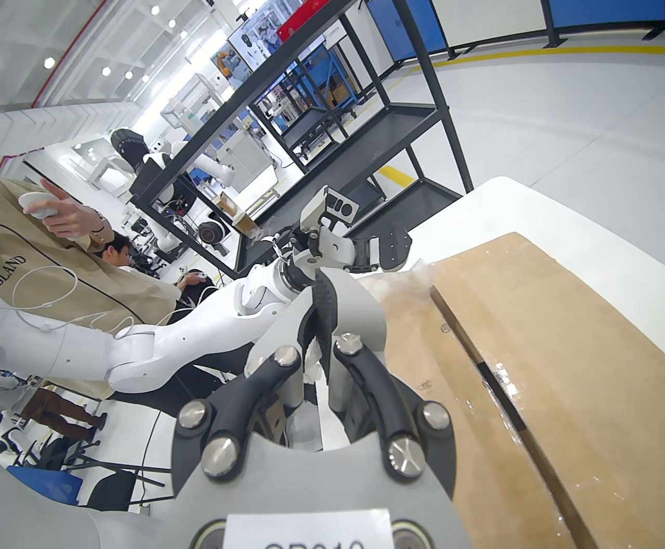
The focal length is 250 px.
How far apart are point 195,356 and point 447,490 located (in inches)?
19.31

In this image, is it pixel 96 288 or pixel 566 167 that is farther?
pixel 566 167

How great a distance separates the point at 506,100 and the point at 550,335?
7.166 feet

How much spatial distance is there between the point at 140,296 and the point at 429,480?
0.798 metres

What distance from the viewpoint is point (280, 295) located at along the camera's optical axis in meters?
0.381

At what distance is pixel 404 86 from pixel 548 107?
2.097 meters

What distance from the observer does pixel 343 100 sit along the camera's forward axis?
11.865 ft

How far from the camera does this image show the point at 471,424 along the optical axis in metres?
0.209

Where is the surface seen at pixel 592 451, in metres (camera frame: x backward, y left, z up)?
(-0.152, -0.180, -0.116)

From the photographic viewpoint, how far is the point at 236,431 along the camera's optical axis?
0.064m

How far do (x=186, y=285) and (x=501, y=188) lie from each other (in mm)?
1399

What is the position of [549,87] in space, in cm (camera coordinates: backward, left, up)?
(-143.1, -142.9, 120.8)

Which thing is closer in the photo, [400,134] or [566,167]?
[400,134]

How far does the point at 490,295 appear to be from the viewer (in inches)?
10.23

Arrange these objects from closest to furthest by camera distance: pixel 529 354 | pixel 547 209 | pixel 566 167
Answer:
1. pixel 529 354
2. pixel 547 209
3. pixel 566 167

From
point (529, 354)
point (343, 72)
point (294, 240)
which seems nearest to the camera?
point (529, 354)

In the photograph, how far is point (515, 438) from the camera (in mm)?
184

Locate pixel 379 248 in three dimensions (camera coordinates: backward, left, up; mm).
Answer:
(-310, -66, 32)

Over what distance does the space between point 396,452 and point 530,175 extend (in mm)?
1583

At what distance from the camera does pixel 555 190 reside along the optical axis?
1.050 m

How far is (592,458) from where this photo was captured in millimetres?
150

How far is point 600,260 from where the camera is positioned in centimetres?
35.2

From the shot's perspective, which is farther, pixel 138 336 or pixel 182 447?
pixel 138 336
